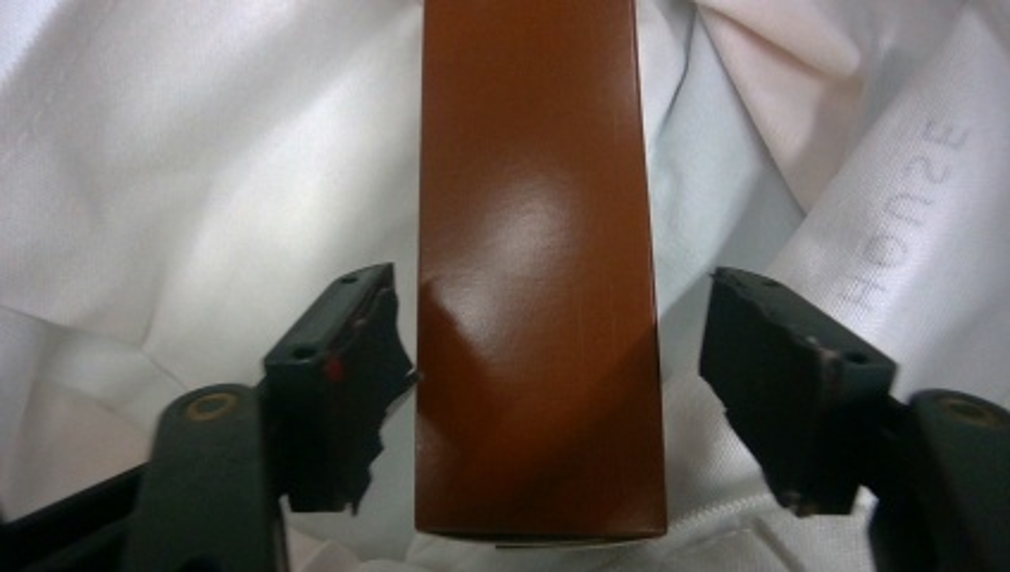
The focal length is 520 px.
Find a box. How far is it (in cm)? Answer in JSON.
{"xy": [537, 299], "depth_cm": 10.7}
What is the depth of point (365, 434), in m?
0.081
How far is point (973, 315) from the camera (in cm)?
12.4
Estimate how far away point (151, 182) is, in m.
0.155
